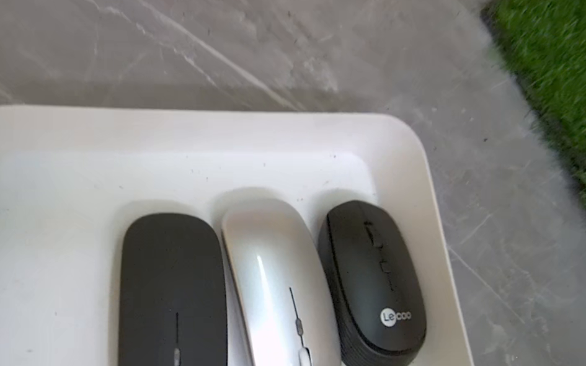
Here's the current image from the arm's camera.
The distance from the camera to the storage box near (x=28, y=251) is 19.7 cm.
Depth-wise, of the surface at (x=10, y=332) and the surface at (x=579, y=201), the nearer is the surface at (x=10, y=332).
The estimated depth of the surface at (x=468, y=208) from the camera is 35.4 cm.
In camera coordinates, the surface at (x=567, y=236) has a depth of 39.8 cm.
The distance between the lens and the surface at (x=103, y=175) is 22.8 cm.
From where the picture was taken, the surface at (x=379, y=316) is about 25.5 cm away.
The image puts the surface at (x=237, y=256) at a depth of 23.5 cm.
